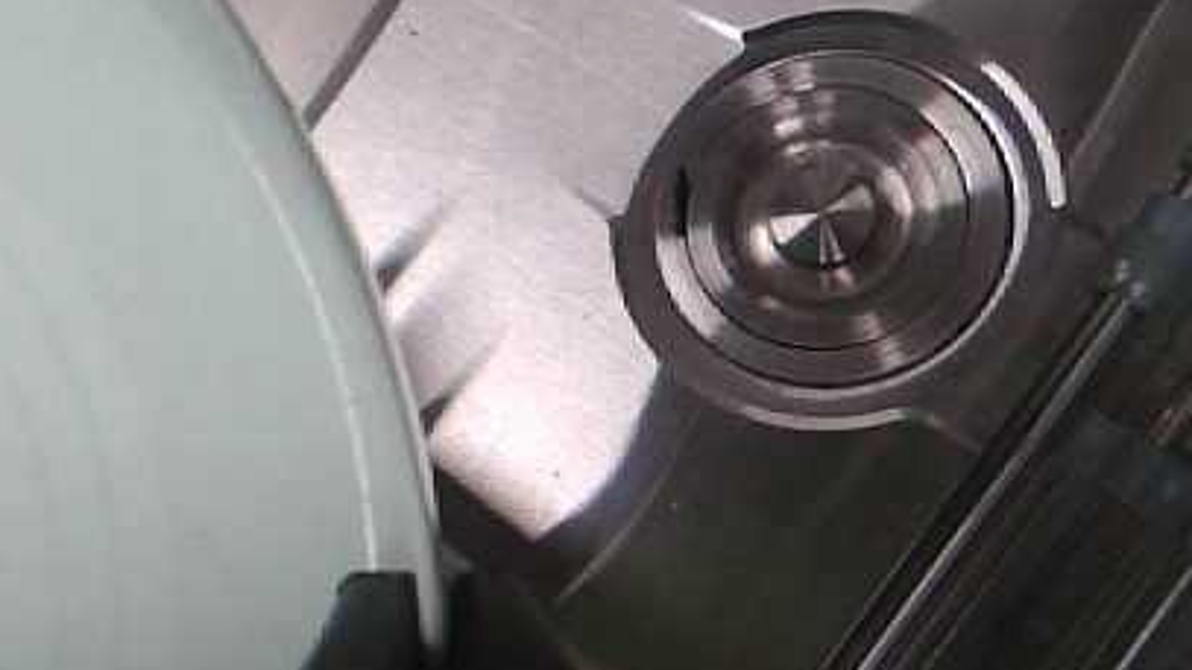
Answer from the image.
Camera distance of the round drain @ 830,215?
around 44.5 centimeters
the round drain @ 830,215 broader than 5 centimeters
yep
